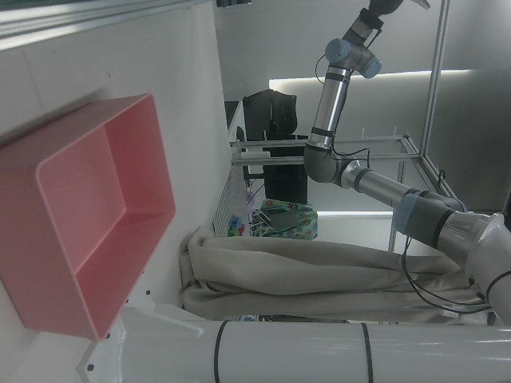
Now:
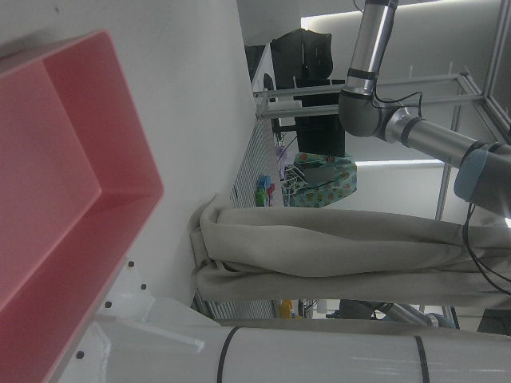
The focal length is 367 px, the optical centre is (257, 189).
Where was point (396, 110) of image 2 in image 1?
[349, 162]
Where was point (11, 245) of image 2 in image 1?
[73, 241]
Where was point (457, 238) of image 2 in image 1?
[397, 264]
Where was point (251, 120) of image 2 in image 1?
[227, 167]
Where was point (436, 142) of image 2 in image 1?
[380, 189]
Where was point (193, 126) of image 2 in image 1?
[186, 167]
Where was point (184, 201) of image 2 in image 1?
[177, 228]
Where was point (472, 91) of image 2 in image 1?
[412, 150]
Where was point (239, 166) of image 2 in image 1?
[216, 205]
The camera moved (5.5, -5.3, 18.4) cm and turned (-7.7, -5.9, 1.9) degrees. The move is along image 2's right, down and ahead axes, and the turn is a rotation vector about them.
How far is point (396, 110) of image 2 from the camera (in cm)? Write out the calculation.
Match in image 1: (349, 162)
Lens distortion: small
Corrected for the turn = (349, 162) rotated by (7.7, 5.9, -1.9) degrees = (391, 106)
Disparity in x = 391 - 396 = -5 px, too small to triangulate
Estimated depth ≈ 106.4 cm
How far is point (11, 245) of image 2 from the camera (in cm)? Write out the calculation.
Match in image 1: (73, 241)
Lens distortion: small
Corrected for the turn = (73, 241) rotated by (7.7, 5.9, -1.9) degrees = (121, 195)
Disparity in x = 121 - 11 = 110 px
Pixels from centre = 121 - 257 = -136 px
Depth = (focal length * move right - pixels from centre * move ahead) / disparity = (367 * 5.5 - (-136) * 18.4) / 110 = (2018.5 - (-2502.4)) / 110 = 4520.9 / 110 = 41.1 cm
